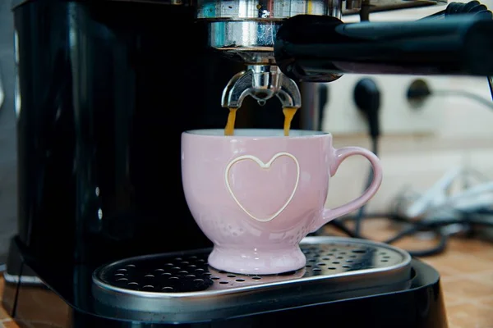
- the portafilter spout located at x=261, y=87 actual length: 4.5 centimetres
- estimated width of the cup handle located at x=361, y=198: 3.0 centimetres
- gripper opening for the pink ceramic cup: 11.5 centimetres
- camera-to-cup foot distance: 64.5 centimetres
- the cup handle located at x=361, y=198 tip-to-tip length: 6.0 centimetres
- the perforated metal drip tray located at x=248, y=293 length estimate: 18.9 centimetres
